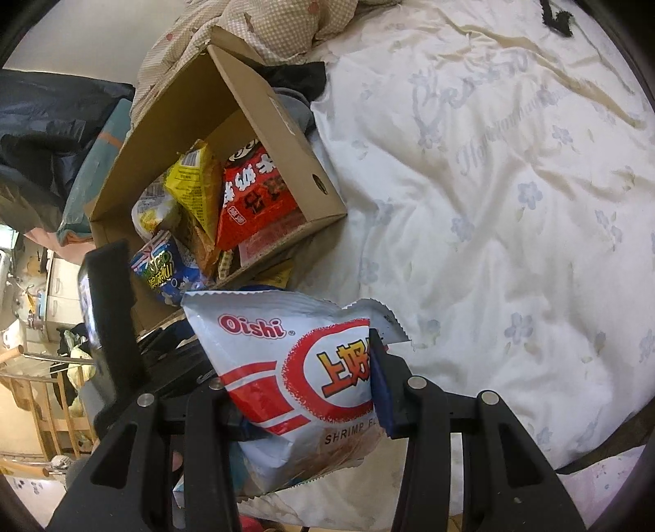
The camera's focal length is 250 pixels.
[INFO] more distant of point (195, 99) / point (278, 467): point (195, 99)
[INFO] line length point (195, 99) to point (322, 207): 17.6 cm
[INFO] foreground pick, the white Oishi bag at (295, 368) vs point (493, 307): the white Oishi bag at (295, 368)
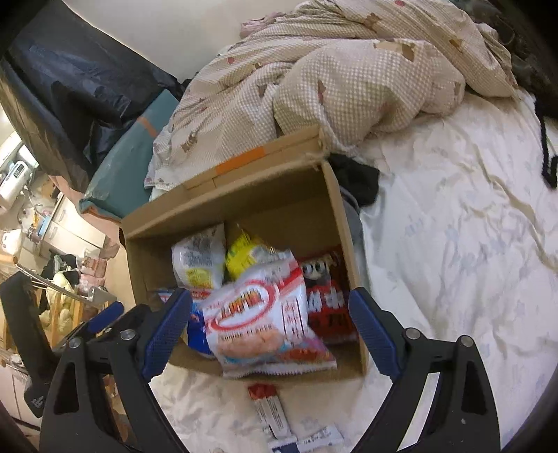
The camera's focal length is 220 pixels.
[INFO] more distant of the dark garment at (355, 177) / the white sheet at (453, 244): the dark garment
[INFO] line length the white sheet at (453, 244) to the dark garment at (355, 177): 16.6 cm
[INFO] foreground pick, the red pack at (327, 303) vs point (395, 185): the red pack at (327, 303)
